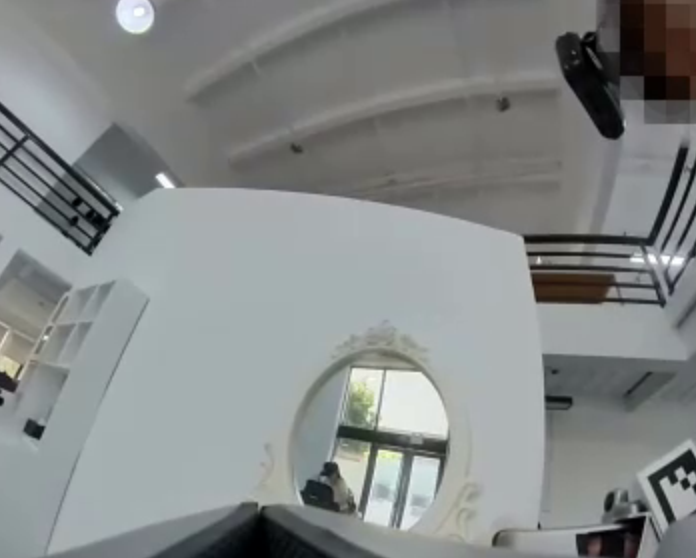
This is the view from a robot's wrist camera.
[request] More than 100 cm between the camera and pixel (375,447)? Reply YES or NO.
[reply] NO.
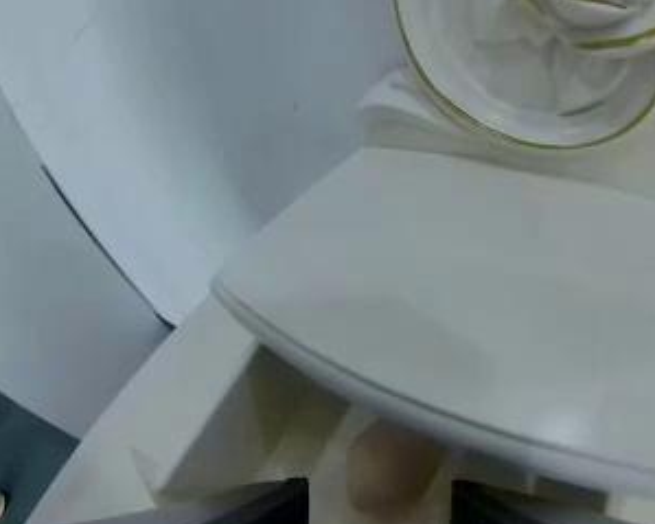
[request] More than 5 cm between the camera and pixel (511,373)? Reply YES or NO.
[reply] YES.
